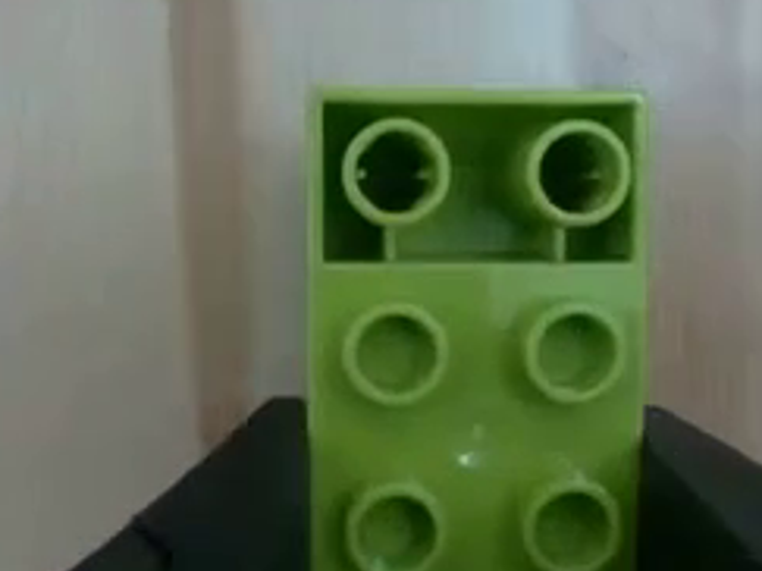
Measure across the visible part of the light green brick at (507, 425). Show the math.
Real size ≈ 3.1 cm
Opposite edges: (308, 425), (641, 425)
Apparent size = 641 − 308 = 333 px
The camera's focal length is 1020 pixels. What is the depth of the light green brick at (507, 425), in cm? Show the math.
Distance from the camera = focal length × real size ÷ apparent size = 1020 × 3.1 ÷ 333 = 9.5 cm
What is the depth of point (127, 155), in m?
0.112
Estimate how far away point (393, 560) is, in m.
0.094
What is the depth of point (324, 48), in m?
0.113
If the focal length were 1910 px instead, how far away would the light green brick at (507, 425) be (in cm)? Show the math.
Distance from the camera = focal length × real size ÷ apparent size = 1910 × 3.1 ÷ 333 = 17.8 cm
